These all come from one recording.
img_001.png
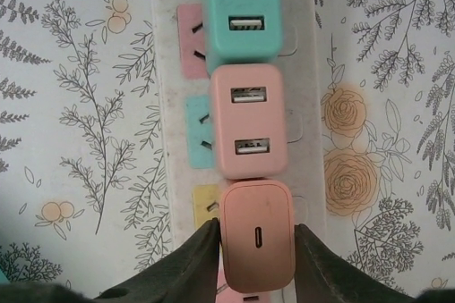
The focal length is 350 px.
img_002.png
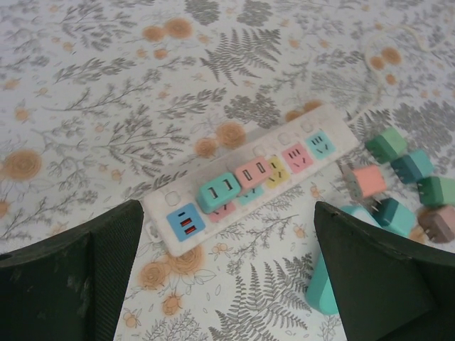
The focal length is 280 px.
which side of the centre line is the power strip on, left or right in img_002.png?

right

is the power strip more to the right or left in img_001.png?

right

